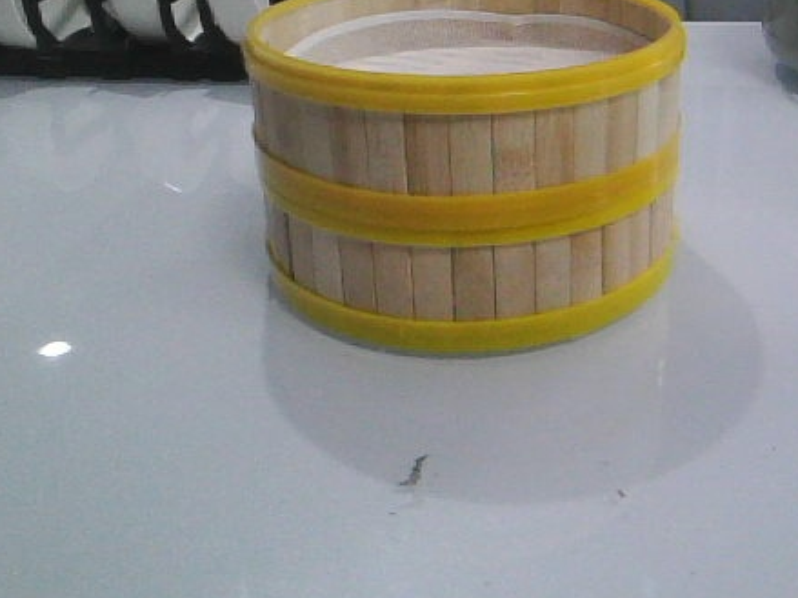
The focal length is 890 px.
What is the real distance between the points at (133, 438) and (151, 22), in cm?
50.6
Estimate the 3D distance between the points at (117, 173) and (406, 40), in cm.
22.4
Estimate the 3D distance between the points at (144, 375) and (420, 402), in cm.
12.5
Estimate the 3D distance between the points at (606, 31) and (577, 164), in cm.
16.5
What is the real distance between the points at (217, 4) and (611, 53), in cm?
38.3
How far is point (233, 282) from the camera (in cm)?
46.8
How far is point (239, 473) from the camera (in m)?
0.338
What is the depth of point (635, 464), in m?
0.343
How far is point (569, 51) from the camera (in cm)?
53.4
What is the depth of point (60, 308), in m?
0.443
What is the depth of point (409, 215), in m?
0.375
